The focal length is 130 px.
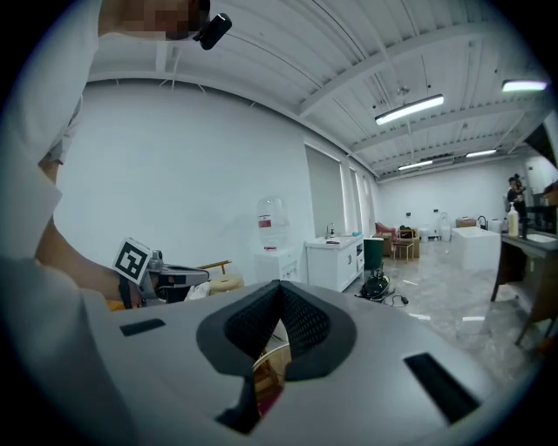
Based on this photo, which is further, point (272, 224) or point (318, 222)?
point (318, 222)

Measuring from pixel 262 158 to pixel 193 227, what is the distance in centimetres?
112.6

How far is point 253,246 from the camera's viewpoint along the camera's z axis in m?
1.364

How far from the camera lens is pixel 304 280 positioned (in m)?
1.735

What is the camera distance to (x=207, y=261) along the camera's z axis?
1090 mm

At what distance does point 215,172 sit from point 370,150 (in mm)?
4028

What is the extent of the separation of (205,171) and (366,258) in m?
2.897

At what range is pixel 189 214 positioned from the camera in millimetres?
1043

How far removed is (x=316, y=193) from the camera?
7.822 feet

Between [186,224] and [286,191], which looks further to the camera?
[286,191]

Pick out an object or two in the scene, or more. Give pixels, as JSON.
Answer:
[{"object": "book", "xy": [268, 399]}]

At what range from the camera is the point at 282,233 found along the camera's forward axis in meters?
1.116

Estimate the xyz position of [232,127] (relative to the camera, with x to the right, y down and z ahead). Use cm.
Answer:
(-59.2, -108.6, 135.4)

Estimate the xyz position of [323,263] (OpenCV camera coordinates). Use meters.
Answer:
(0.542, 0.589, 1.580)

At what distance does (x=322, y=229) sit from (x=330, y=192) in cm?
90.0

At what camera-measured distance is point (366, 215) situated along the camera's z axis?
3831 millimetres

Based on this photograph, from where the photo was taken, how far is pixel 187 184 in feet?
3.437
